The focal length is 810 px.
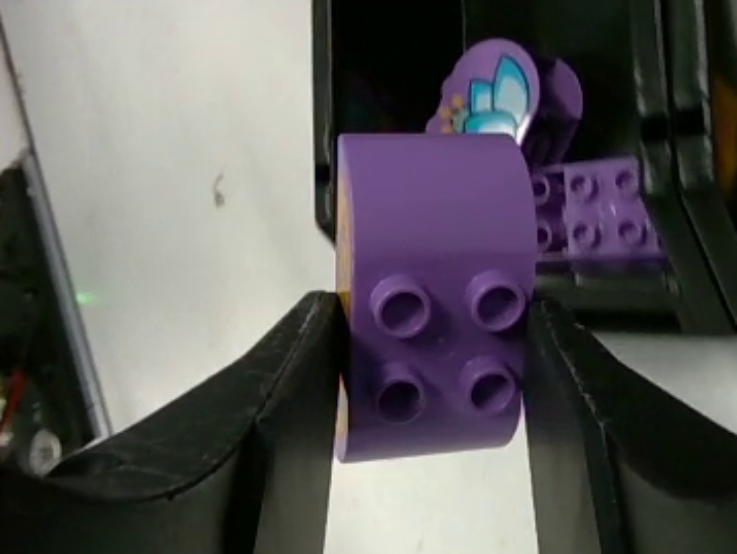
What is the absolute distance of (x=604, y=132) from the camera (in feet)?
0.915

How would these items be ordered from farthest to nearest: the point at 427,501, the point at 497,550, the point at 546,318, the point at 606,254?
the point at 427,501 > the point at 497,550 > the point at 606,254 > the point at 546,318

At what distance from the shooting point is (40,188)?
1.769 ft

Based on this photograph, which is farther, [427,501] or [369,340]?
[427,501]

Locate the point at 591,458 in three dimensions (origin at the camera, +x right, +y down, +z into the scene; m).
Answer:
(0.023, 0.018, 0.083)

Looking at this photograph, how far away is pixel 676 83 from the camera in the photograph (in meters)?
0.187

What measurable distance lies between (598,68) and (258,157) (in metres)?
0.184

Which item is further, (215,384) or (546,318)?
(546,318)

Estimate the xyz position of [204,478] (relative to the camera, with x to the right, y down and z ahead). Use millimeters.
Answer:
(-14, 17, 71)

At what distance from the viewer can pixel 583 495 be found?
8.7cm

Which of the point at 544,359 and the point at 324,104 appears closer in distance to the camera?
the point at 544,359

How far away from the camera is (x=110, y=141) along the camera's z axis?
0.488 metres

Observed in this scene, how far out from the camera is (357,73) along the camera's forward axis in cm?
27.0

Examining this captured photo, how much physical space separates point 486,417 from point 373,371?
2.1 cm

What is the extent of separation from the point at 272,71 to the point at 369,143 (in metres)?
0.276

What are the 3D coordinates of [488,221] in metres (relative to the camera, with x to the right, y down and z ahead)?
(0.020, -0.009, 0.132)

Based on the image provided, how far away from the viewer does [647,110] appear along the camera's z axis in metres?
0.192

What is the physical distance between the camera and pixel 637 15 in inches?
7.62

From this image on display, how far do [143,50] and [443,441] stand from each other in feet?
1.287

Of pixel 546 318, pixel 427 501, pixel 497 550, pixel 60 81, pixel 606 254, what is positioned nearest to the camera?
pixel 546 318

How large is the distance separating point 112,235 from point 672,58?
37.0 cm

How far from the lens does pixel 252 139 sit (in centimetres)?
40.6
